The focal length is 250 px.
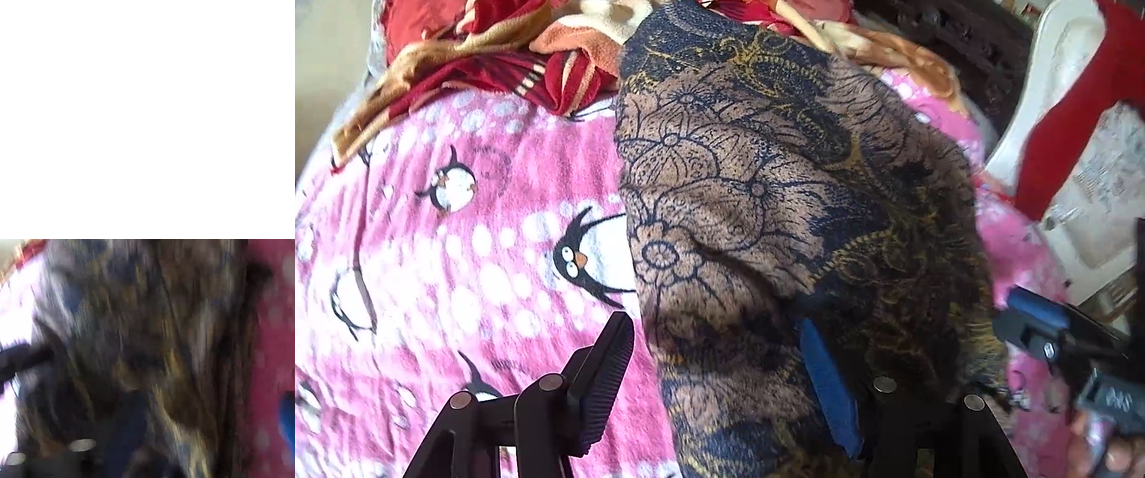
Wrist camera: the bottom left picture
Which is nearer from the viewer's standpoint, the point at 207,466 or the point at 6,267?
the point at 207,466

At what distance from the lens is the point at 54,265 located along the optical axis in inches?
8.40

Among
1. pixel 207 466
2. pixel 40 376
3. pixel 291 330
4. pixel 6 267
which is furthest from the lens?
pixel 6 267

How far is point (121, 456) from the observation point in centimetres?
8.6

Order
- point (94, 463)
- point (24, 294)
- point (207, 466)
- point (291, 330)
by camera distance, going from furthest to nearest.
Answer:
point (24, 294) > point (291, 330) > point (207, 466) > point (94, 463)

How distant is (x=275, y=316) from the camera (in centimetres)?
16.8

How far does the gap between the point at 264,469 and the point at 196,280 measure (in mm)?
125

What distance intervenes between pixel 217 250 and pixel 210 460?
0.128 metres

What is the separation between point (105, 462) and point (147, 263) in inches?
5.09

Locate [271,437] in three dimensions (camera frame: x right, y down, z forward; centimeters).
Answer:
(7.3, 5.1, 13.4)

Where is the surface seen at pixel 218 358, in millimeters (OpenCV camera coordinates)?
(38, 0, 131)

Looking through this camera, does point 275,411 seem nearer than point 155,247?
Yes

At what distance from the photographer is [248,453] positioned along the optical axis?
0.447ft

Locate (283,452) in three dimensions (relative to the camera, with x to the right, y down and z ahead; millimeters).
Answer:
(79, 61, 130)

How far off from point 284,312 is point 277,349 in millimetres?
34

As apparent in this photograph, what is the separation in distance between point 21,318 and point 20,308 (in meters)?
0.031

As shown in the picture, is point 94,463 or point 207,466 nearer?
point 94,463

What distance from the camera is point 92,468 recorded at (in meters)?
0.076

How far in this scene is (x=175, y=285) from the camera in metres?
0.149

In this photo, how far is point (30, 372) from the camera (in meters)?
0.190

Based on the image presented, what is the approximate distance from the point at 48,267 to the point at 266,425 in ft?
0.744

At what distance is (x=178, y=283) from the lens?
0.149 metres

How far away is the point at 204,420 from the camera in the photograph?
0.119 meters
